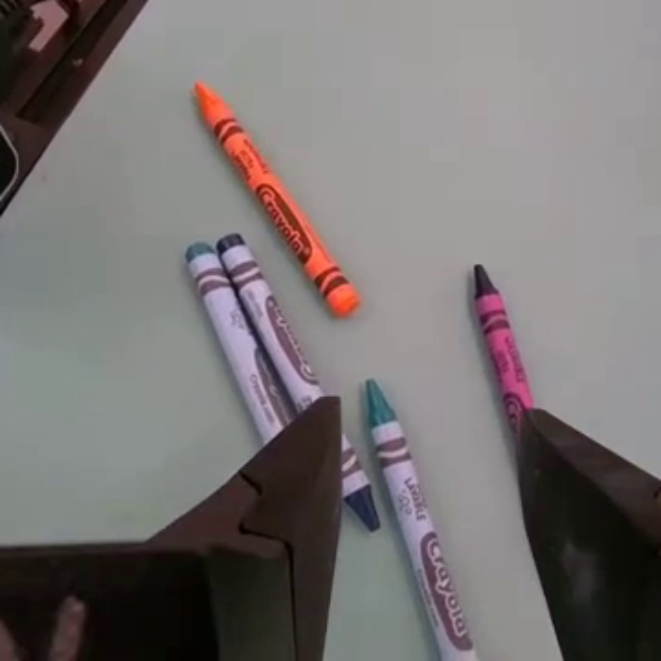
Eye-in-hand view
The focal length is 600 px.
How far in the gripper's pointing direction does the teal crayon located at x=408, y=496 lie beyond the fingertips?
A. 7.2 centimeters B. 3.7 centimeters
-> B
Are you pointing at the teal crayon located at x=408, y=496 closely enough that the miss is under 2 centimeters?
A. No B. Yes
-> A
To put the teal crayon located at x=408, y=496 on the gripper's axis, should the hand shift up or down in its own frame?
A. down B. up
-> A
